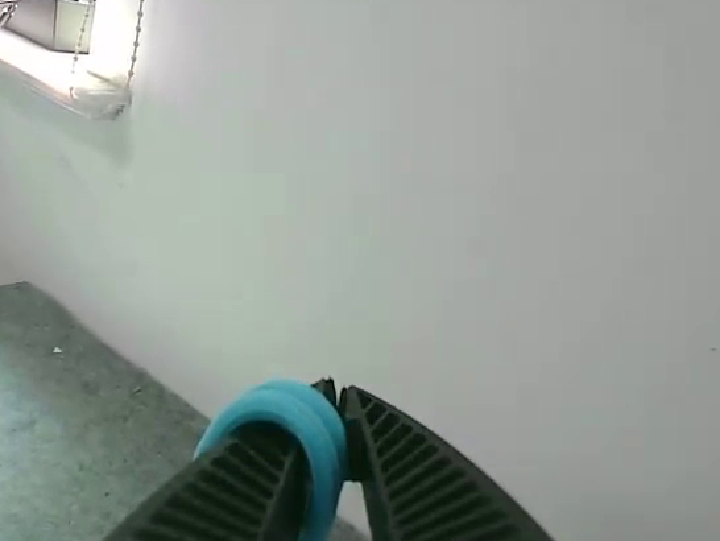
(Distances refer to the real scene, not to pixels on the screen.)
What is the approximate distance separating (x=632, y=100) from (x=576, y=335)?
0.499 ft

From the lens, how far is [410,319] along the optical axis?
0.458 meters

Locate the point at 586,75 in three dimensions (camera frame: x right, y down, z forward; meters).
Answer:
(0.137, -0.118, 0.358)

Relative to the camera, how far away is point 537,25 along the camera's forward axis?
0.366 metres

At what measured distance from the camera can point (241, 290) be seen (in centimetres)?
54.3

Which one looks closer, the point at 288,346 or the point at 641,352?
the point at 641,352

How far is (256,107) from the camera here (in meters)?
0.491

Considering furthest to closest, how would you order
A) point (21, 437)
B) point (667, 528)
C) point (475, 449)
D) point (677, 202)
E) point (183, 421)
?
point (183, 421)
point (21, 437)
point (475, 449)
point (667, 528)
point (677, 202)

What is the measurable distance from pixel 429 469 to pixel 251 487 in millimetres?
29

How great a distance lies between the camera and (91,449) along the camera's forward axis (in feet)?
1.710

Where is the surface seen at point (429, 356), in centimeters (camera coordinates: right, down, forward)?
(5.4, 6.7, 45.7)

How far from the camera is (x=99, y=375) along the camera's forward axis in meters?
0.597

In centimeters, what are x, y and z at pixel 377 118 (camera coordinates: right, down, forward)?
(1.3, -11.1, 43.6)

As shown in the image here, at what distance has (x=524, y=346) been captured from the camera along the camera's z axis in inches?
16.35

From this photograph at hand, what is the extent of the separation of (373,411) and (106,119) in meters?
0.554

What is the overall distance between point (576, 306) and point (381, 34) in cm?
23.1

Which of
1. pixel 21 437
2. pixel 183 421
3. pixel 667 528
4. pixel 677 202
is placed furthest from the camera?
pixel 183 421

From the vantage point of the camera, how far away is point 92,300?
0.655 meters

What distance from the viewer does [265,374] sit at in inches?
21.62

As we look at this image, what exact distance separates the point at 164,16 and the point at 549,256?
0.383 m

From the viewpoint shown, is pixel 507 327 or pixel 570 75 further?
pixel 507 327

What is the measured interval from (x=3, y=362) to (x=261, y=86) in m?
0.361

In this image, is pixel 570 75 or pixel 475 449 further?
pixel 475 449
